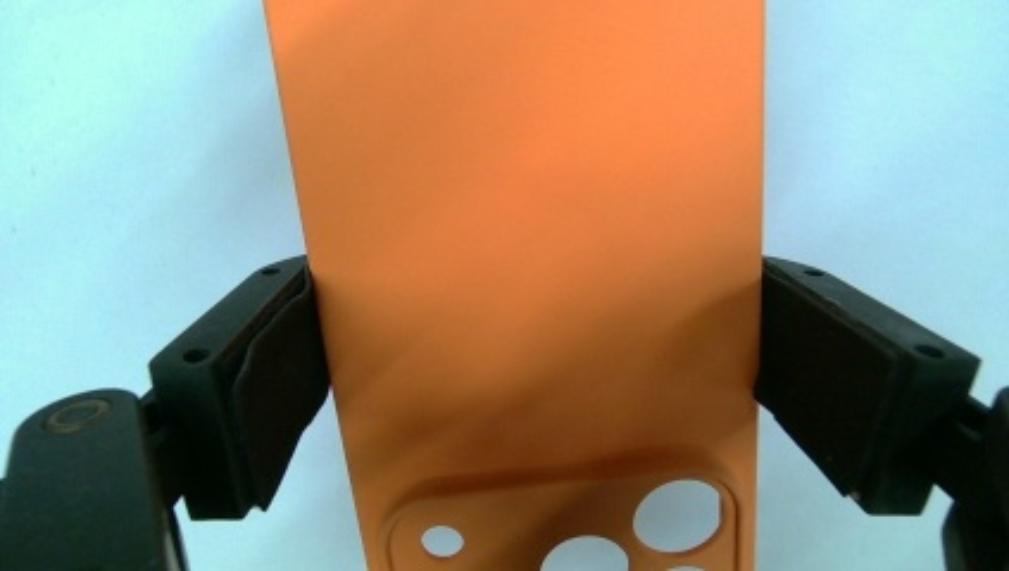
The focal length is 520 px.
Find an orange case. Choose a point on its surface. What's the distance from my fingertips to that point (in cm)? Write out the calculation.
Where the fingertips would meet: at (551, 315), depth ≈ 11.2 cm
Orange case: at (527, 136), depth ≈ 7.4 cm
Ahead = object depth - fingertip depth = 7.4 - 11.2 = -3.8 cm
Right of the fingertips ≈ -0.7 cm
Down from the fingertips ≈ -2.8 cm
Total distance = √(ahead² + right² + down²) = √((-3.8)² + (-0.7)² + (-2.8)²) = 4.8 cm
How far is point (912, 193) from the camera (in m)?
0.132
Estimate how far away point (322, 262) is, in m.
0.078
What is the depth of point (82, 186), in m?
0.140
